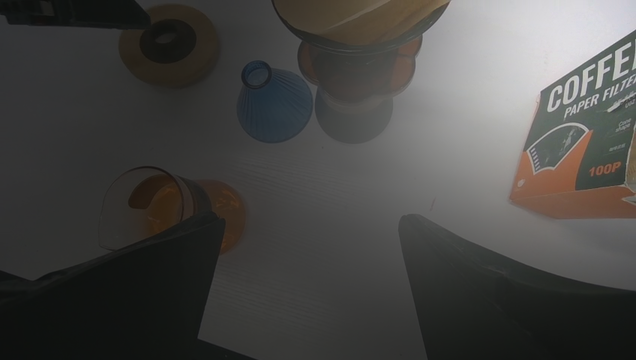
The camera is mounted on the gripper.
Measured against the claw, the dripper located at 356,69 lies right.
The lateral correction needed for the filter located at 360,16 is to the right.
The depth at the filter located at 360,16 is 15.3 cm.
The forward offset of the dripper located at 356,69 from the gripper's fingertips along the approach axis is 12.0 cm.
